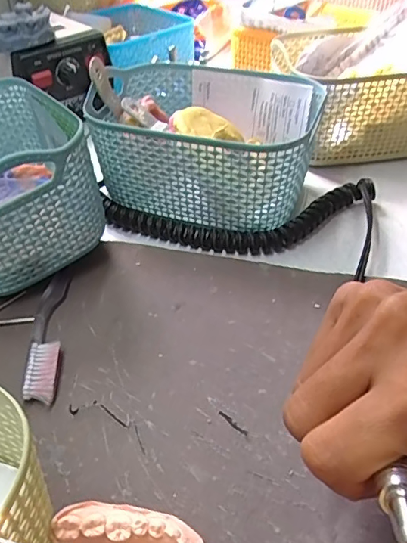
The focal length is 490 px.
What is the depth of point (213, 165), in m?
0.344
